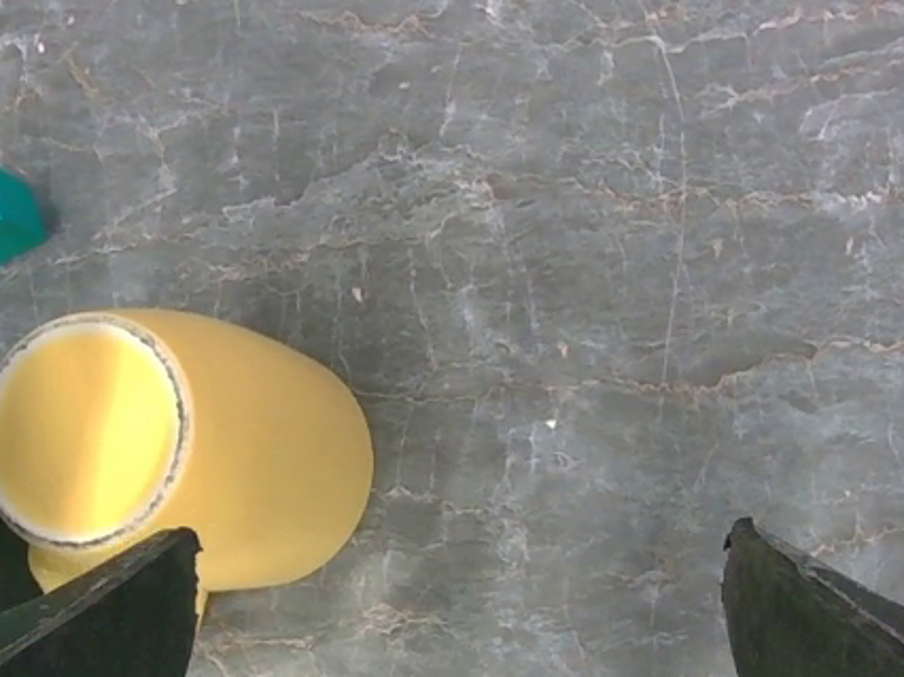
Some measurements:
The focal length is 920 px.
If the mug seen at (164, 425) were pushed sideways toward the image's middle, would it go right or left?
Right.
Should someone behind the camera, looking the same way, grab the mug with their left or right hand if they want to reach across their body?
Right.
